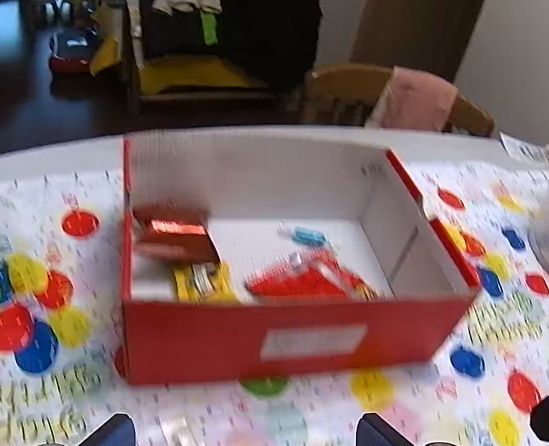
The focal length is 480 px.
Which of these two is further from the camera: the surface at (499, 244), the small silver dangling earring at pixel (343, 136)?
not in frame
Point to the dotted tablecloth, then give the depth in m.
(10, 292), 0.40 m
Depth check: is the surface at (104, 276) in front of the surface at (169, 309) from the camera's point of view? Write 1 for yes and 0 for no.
0
